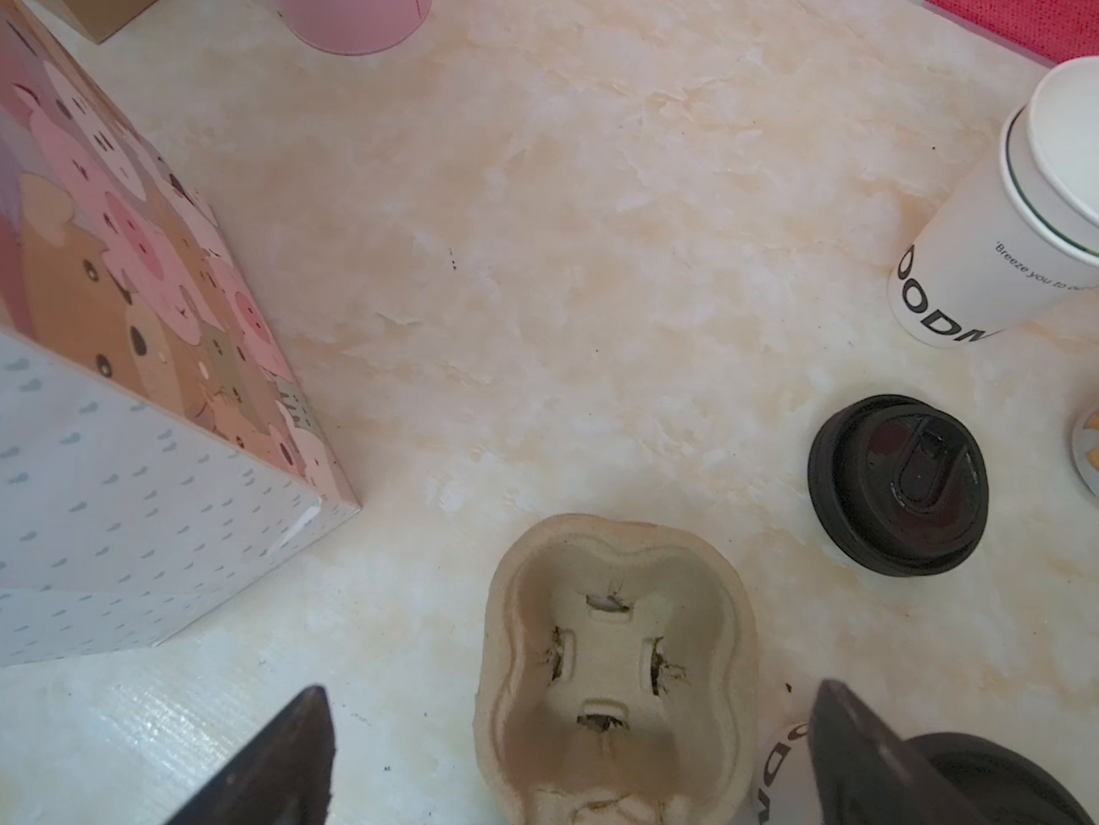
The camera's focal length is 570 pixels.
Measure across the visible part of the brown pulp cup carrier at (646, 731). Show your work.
Physical size ≈ 10.2 cm
Edges: (476, 713), (753, 743)
Apparent size = √((753 − 476)² + (743 − 713)²) = 279 px
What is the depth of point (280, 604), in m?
0.282
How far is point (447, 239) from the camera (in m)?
0.349
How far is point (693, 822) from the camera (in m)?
0.204
